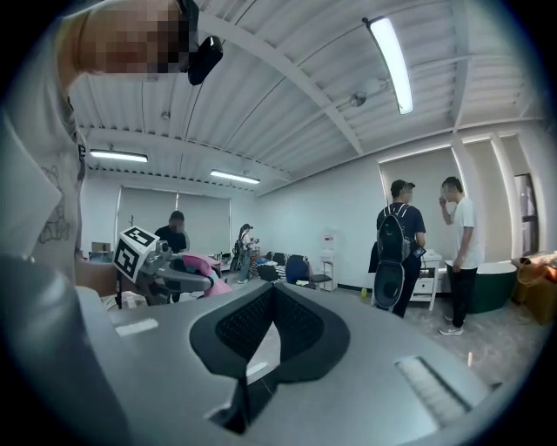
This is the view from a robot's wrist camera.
distance pixel (199,119) and pixel (281,172)
Measure in metres. Use a full sentence. -> The actual distance between pixel (199,119) and pixel (281,172) is close to 2.14 m.
Give the depth of pixel (199,119) relative to the camera. Measure in metres. Tell me briefly. -> The camera depth at pixel (199,119) is 1.42 m.
Guess how far pixel (318,244) is from the lens. Measure in metres. Use a full sentence. -> The distance from the camera to pixel (318,244) comes out to 2.93 m.
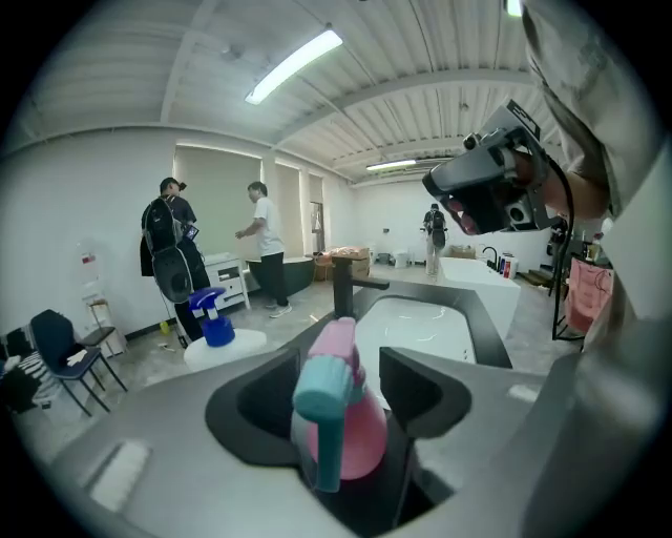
distance pixel (311,149) and pixel (210,240)
Measure in metres. Use a full sentence. -> The actual distance between pixel (311,149) and pixel (210,240) is close to 2.66 m.
Give the depth of pixel (398,292) relative to the camera. Measure in metres. Tell me briefly. -> The camera depth at pixel (398,292) is 0.59 m.
Guess how far pixel (326,252) is from the lens. Measure in metres. Use a full sentence. -> The distance from the camera to pixel (326,252) comes out to 3.17 m.
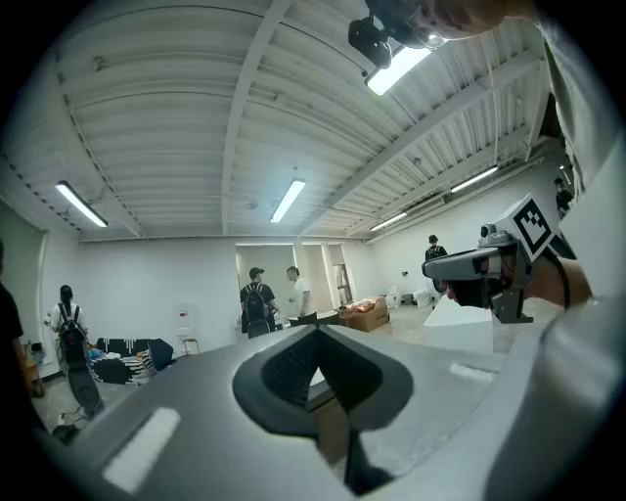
distance pixel (284,153) and pixel (446,200)
Measure in metres. Use a full sentence. -> The actual distance between pixel (284,153) and pixel (446,200) is close to 4.16 m.
Give the depth of pixel (284,153) relative to the camera. Measure in metres. Tell me briefly. -> The camera depth at pixel (284,153) is 1.56 m.
Guess how far pixel (208,279) is from the lens. Measure in metres. Use a full sentence. -> The distance from the camera to pixel (208,279) comes out to 2.62 m.
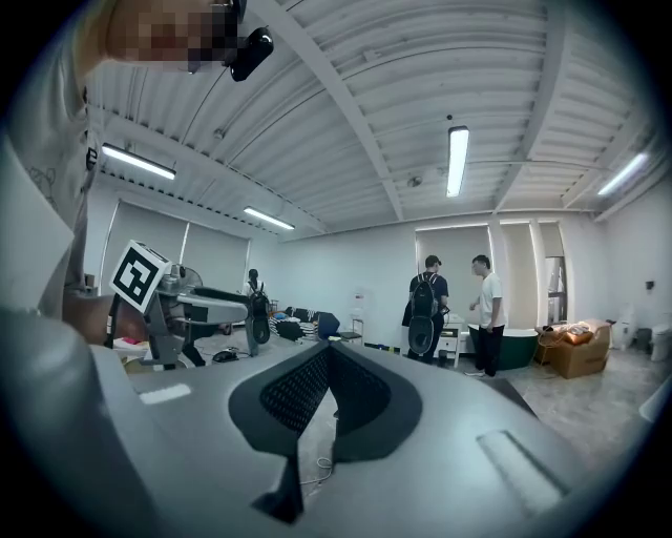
distance pixel (405,180) and pixel (316,222)
Measure in metres. Use a full sentence. -> The actual distance between pixel (405,180) and pixel (316,222) is close to 2.13 m.
Give the depth of pixel (316,222) relative to the camera. Measure in metres. Tell me briefly. -> The camera depth at pixel (316,222) is 3.58 m.
Guess how far pixel (196,200) is from the lens. Measure in metres. Use a full sentence. -> The distance from the camera to pixel (196,200) comes out to 2.59 m.
